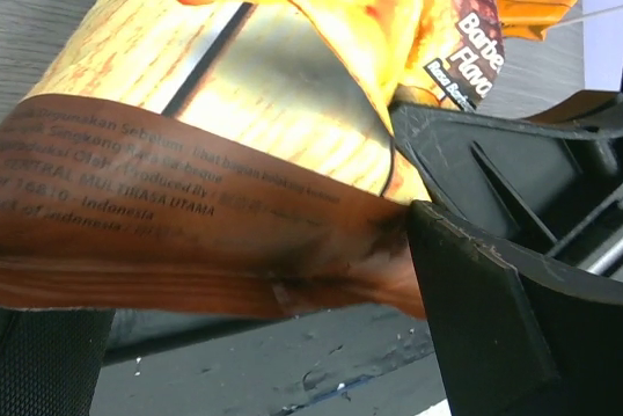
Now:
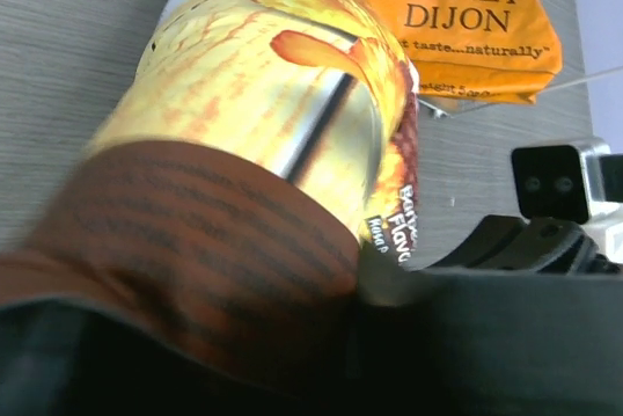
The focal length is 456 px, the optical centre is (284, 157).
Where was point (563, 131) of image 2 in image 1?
[557, 69]
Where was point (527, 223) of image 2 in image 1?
moved
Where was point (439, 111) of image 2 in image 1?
hidden
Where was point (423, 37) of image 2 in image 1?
out of view
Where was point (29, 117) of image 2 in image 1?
[30, 43]
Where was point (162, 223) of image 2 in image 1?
moved
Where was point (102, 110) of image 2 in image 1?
hidden
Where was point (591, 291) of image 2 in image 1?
on the gripper
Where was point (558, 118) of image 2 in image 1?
[556, 56]
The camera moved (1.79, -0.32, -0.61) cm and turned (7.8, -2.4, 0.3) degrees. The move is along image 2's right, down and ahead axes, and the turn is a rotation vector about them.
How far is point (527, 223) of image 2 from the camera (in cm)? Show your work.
Match in image 1: it moved, so can't triangulate
Depth ≈ 21.6 cm
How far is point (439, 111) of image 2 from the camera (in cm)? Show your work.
Match in image 1: hidden, so can't triangulate
Depth ≈ 41.8 cm
